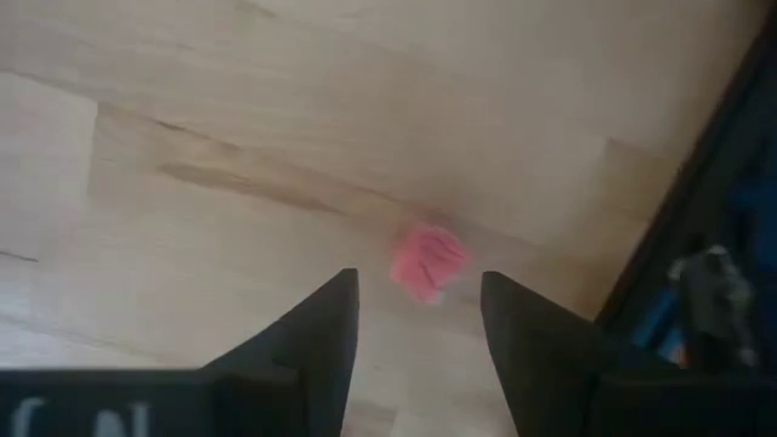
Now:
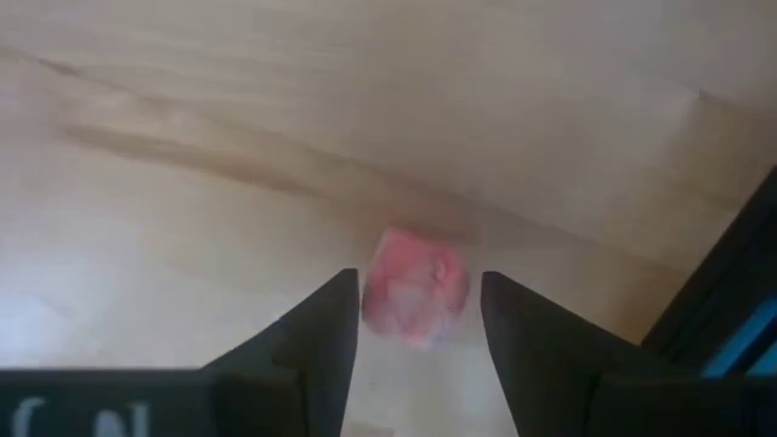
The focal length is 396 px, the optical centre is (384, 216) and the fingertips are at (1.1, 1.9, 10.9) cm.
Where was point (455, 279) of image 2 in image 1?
[449, 280]
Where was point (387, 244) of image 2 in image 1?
[396, 252]
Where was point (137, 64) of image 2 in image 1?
[221, 121]
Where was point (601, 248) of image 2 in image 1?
[552, 252]
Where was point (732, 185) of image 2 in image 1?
[642, 204]
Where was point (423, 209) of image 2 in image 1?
[421, 225]
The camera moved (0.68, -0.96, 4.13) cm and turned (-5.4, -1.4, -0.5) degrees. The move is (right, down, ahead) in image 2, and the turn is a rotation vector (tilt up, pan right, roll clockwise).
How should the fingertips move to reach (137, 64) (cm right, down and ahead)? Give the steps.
In image 1: (221, 121)
Lens distortion: small
With the camera's turn undone = (221, 121) rotated by (5.4, 1.4, 0.5) degrees = (229, 80)
Parallax in x = 229 - 137 = 92 px
Pixels from centre = 229 - 384 = -155 px
Depth = (focal length * move right - pixels from centre * move ahead) / parallax = (396 * 0.68 - (-155) * 4.13) / 92 = (269.28 - (-640.15)) / 92 = 909.43 / 92 = 9.9 cm
Right of the camera = (x - centre x) * depth / focal length = (137 - 384) * 9.9 / 396 = -6.2 cm
Down from the camera = (y - centre y) * depth / focal length = (64 - 216) * 9.9 / 396 = -3.8 cm
From the fingertips = (right, down, depth) - fingertips = (-6.2, -3.8, 9.9) - (1.1, 1.9, 10.9) = (-7.3, -5.7, -1.0) cm
Between the fingers? no
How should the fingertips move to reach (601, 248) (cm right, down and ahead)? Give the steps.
In image 1: (552, 252)
Lens distortion: small
With the camera's turn undone = (552, 252) rotated by (5.4, 1.4, 0.5) degrees = (563, 216)
Parallax in x = 563 - 601 = -38 px
Pixels from centre = 563 - 384 = 179 px
Depth = (focal length * move right - pixels from centre * move ahead) / parallax = (396 * 0.68 - 179 * 4.13) / (-38) = (269.28 - 739.27) / (-38) = -469.99 / (-38) = 12.4 cm
Right of the camera = (x - centre x) * depth / focal length = (601 - 384) * 12.4 / 396 = 6.8 cm
Down from the camera = (y - centre y) * depth / focal length = (248 - 216) * 12.4 / 396 = 1.0 cm
From the fingertips = (right, down, depth) - fingertips = (6.8, 1.0, 12.4) - (1.1, 1.9, 10.9) = (5.7, -0.9, 1.5) cm
Between the fingers? no
